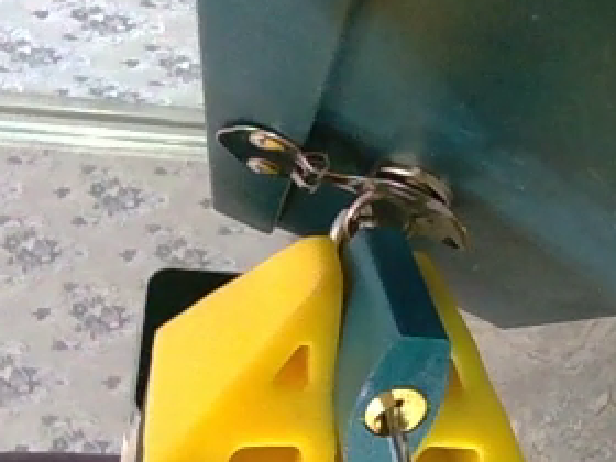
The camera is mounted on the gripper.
* **the point at (x=416, y=326)–the point at (x=104, y=357) distance (cm):** 67
* **the point at (x=313, y=383) observed depth (cm):** 12
* **Euclidean the point at (x=313, y=383)–the point at (x=119, y=150) (cm):** 72
* **the point at (x=383, y=449) distance from viewpoint (cm):** 11
* **distance camera to the point at (x=104, y=357) (cm):** 74
* **distance from camera to the point at (x=416, y=326) (cm):** 10
* **the point at (x=379, y=280) z distance from camera (cm):** 11
* **Euclidean the point at (x=383, y=449)–the point at (x=379, y=280) (cm):** 2
